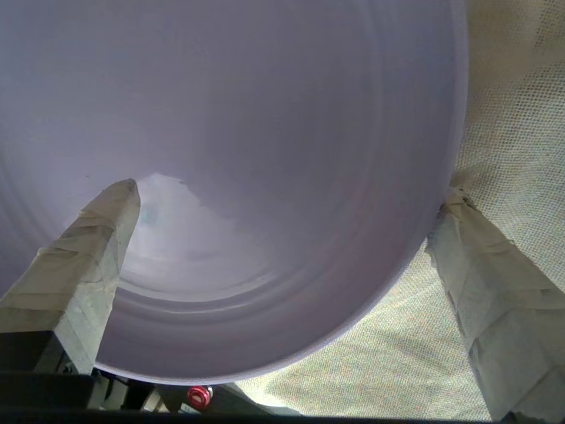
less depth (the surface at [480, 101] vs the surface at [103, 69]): surface at [480, 101]
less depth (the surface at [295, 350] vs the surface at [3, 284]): surface at [295, 350]
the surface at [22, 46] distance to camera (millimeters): 132
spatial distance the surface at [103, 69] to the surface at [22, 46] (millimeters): 33
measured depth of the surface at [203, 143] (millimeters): 132
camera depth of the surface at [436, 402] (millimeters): 130
